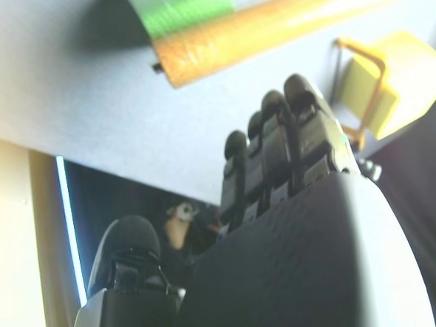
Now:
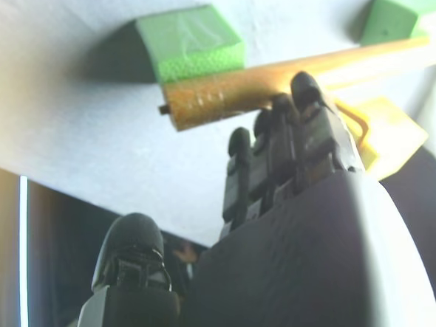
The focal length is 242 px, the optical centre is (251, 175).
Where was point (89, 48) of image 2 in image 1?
[81, 16]
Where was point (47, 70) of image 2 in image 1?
[47, 46]
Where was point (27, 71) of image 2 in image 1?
[29, 50]
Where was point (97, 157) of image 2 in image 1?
[112, 128]
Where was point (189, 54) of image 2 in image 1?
[174, 6]
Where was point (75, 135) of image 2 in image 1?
[87, 108]
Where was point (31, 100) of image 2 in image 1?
[39, 78]
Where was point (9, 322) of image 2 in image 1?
[67, 282]
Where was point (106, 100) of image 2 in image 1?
[108, 70]
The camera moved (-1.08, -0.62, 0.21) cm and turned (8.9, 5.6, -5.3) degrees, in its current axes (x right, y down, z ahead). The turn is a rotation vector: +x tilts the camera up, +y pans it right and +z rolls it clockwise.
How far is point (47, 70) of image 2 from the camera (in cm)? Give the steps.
Same point in image 1: (47, 46)
Lens distortion: small
Corrected for the turn = (47, 46) rotated by (-8.9, -5.6, 5.3) degrees = (33, 63)
Disparity in x = 33 - 47 = -14 px
Pixels from centre = 33 - 251 = -218 px
Depth = (focal length * move right - pixels from centre * move ahead) / disparity = (242 * (-1.08) - (-218) * 0.21) / (-14) = (-261.36 - (-45.78)) / (-14) = -215.58 / (-14) = 15.4 cm
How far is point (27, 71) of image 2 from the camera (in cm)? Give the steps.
Same point in image 1: (29, 50)
Lens distortion: too large to triangulate
Depth by eye: about 14.4 cm
